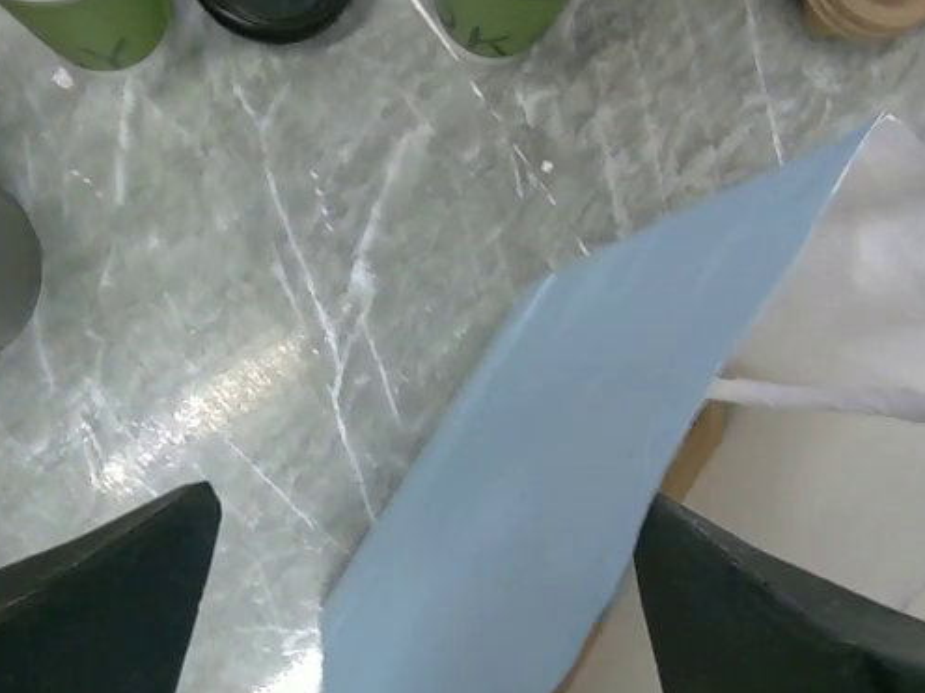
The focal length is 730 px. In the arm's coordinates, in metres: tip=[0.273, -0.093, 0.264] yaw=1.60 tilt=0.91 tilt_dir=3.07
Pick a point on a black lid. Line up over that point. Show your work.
Black lid: pixel (276, 4)
Going straight down, the gripper lands at: (384, 461)
Error right in the image ≈ -0.058 m
Error up in the image ≈ 0.232 m
Image right, in the arm's axes = (cos(yaw), sin(yaw)) = (cos(1.60), sin(1.60)) = (-0.029, 1.000)
Image up, in the arm's axes = (-sin(yaw), cos(yaw)) = (-1.000, -0.029)
Move = error right * image right + error up * image up = -0.058 * (-0.029, 1.000) + 0.232 * (-1.000, -0.029) = (-0.230, -0.065) m
New position = tip + move = (0.273, -0.093) + (-0.230, -0.065) = (0.043, -0.158) m
Distance to move = sqrt((-0.230)^2 + (-0.065)^2) = 0.239 m
Lined up before moving (within 0.02 m)? 0.239 >= 0.02, so no
